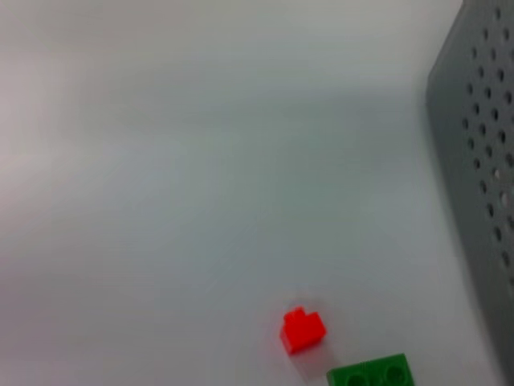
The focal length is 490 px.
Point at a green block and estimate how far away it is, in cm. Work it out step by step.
Position in the image: (371, 374)
Endpoints: (330, 369), (410, 369)
Size in the image = 410 - 330 = 80 px
True size ≈ 3.2 cm
Depth = focal length · true size / size in the image = 490 · 3.2 / 80 = 19.6 cm
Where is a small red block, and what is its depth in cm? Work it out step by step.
Position in the image: (303, 330)
Endpoints: (282, 338), (321, 318)
Size in the image = √((321 - 282)² + (338 - 318)²) = 44 px
True size ≈ 1.8 cm
Depth = focal length · true size / size in the image = 490 · 1.8 / 44 = 20.0 cm
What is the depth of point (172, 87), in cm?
26.3
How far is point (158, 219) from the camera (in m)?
0.228
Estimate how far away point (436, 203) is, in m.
0.240
